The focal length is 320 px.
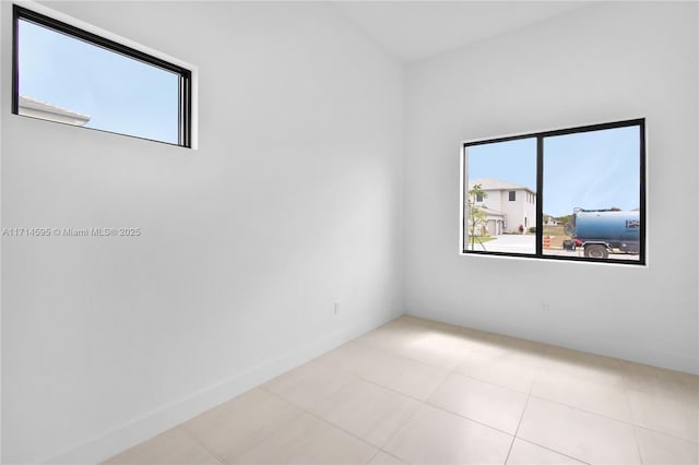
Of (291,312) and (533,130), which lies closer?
(291,312)

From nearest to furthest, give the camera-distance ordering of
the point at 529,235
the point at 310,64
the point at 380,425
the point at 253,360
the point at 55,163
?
the point at 55,163
the point at 380,425
the point at 253,360
the point at 310,64
the point at 529,235

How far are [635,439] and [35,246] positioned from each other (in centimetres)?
329

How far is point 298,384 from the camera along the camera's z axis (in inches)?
95.1

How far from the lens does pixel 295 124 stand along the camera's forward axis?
2682 mm

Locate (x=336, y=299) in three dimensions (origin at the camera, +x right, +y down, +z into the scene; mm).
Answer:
(-125, 667, 3156)

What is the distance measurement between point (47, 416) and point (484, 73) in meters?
4.47

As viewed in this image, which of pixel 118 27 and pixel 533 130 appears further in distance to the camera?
pixel 533 130

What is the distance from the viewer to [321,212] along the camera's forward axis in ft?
9.70

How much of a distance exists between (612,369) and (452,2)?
358 centimetres

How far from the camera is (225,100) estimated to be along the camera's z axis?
2176 millimetres

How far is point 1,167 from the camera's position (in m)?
1.36

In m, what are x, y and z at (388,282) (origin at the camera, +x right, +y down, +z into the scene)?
(0.48, 0.62, 3.94)

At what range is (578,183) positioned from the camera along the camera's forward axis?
10.4ft

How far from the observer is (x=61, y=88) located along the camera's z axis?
157 cm

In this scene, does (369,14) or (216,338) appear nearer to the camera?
(216,338)

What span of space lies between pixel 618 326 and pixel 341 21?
3.93 meters

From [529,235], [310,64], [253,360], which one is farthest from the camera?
[529,235]

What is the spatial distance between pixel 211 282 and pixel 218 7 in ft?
5.99

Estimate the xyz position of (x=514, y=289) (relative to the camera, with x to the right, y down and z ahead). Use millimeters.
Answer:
(1790, 620, 3436)

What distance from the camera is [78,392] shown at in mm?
1562

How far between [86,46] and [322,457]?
249cm

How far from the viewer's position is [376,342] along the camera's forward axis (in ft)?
10.8
